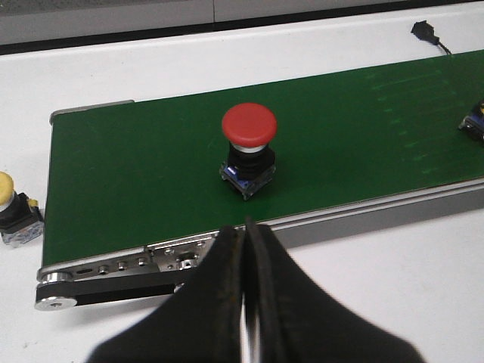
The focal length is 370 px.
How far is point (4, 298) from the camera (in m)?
0.329
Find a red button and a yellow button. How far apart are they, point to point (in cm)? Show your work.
Red button: pixel (249, 124), depth ≈ 25.1 cm
Yellow button: pixel (5, 179), depth ≈ 31.1 cm
Offset in the image plane ≈ 20.6 cm
Depth offset = 31.1 - 25.1 = 6.0 cm
Distance = √(offset in the image plane² + depth offset²) = √(20.6² + 6.0²) = 21.5 cm
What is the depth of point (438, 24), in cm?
55.2
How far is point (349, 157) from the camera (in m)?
0.330
